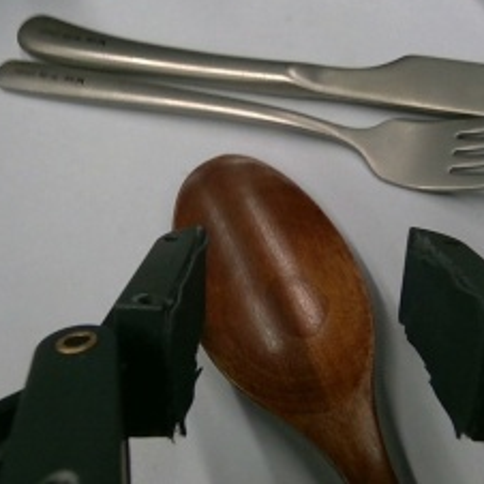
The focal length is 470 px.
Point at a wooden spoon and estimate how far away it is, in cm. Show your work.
Location: (288, 309)
Opposite edges: (248, 159), (314, 445)
Size in the image = sqrt((314 - 248)**2 + (445 - 159)**2) = 294 px
Actual size ~ 6.6 cm
Depth = focal length * actual size / size in the image = 470 * 6.6 / 294 = 10.6 cm
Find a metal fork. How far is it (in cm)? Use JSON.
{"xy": [431, 157], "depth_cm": 12.8}
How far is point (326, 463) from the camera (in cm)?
10.3
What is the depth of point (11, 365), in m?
0.12
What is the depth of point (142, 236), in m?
0.13
